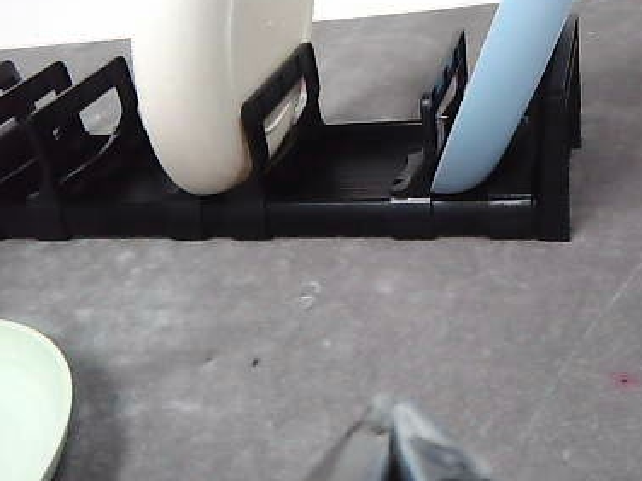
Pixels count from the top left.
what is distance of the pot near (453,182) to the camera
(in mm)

Not in the image.

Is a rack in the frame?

Yep.

